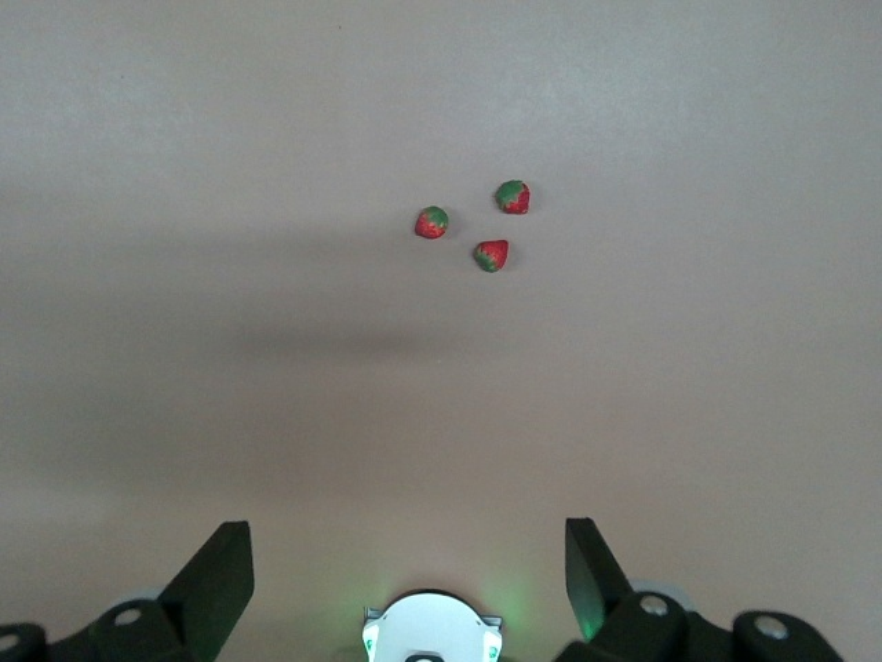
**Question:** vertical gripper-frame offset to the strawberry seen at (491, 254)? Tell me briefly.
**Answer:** Estimate: 3.7 in up.

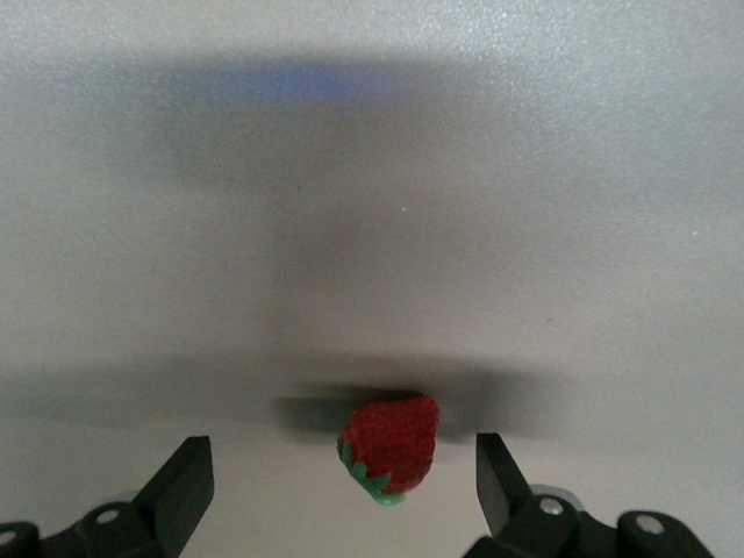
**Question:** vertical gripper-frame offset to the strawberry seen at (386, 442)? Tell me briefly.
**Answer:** Estimate: 0.4 in up.

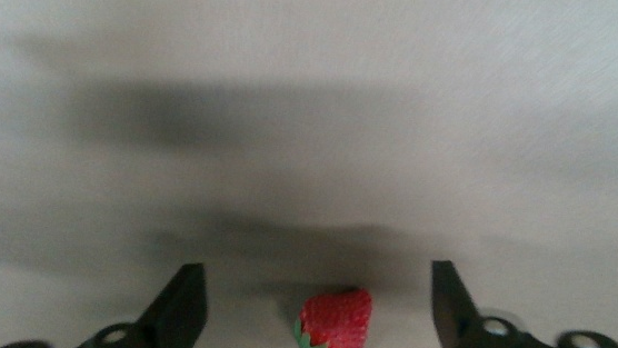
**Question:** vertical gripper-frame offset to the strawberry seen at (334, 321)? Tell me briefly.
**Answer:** Estimate: 1.0 in down.

